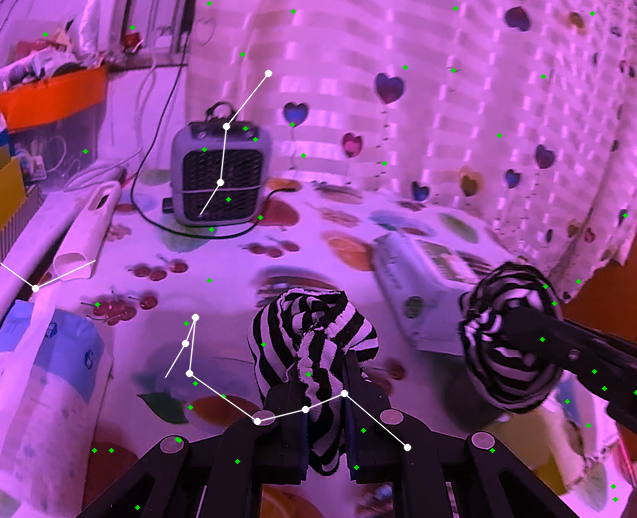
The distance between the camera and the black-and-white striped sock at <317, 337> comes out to 11.0 centimeters.
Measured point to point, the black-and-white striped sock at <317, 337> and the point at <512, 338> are 8.9 centimeters apart.
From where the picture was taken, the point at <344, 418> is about 8.8 centimeters away.
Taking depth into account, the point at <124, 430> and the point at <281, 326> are 15.8 centimeters apart.
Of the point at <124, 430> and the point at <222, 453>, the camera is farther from the point at <124, 430>.
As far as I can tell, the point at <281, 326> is 12.6 centimeters from the camera.
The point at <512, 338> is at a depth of 11.0 centimeters.
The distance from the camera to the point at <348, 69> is 46.0 centimeters.
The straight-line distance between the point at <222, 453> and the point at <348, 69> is 56.6 centimeters.
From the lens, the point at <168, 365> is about 20.8 centimeters away.
